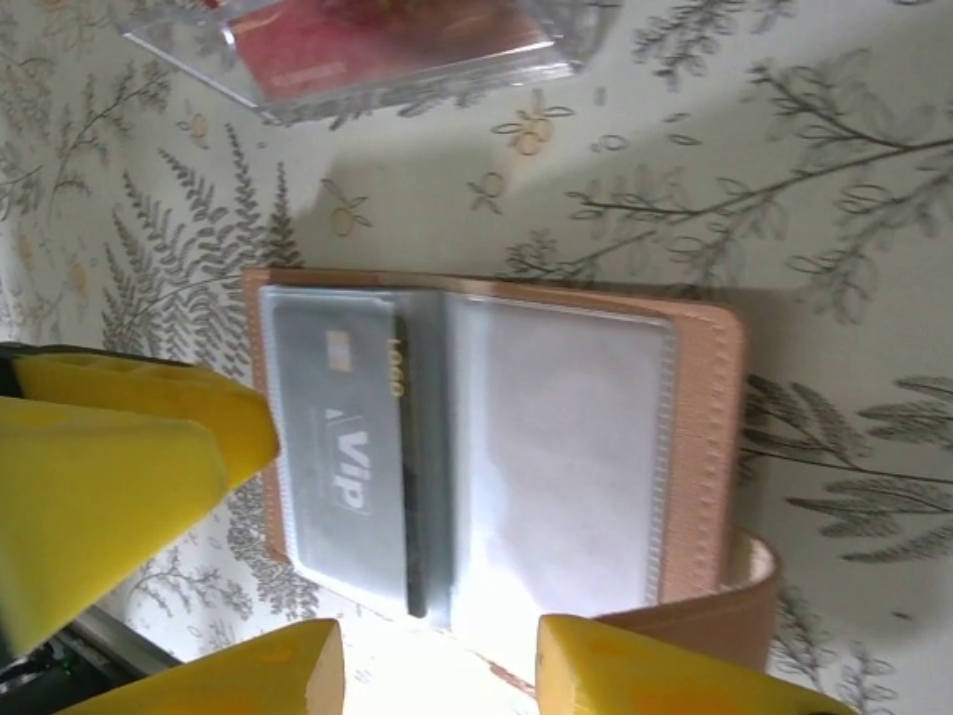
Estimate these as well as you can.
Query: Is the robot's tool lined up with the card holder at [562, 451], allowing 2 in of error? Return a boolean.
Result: True
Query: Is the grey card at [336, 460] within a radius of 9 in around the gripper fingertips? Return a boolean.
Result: True
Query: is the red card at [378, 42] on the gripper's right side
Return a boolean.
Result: False
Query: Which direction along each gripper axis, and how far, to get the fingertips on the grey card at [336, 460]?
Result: Left by 1 in / down by 1 in / forward by 4 in
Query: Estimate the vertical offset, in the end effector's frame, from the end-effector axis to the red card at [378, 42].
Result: Up by 3 in
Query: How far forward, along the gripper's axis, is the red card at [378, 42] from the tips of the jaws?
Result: 4 in
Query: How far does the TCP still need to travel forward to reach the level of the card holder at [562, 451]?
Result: 2 in
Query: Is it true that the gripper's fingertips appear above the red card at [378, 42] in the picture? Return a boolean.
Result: False
